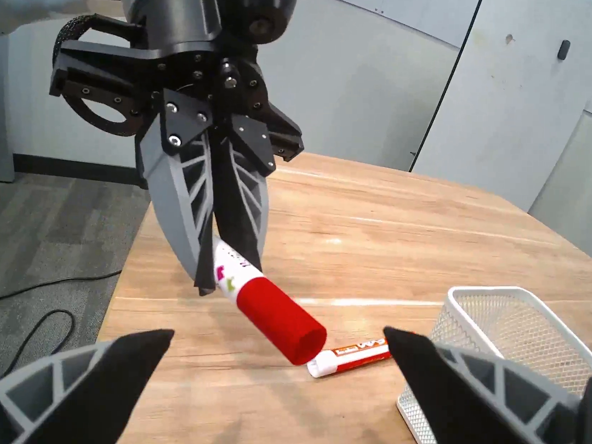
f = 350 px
Tell me if the marker at pixel (277, 316) would slide into a 3 centimeters opening without touching the sides.
Answer: yes
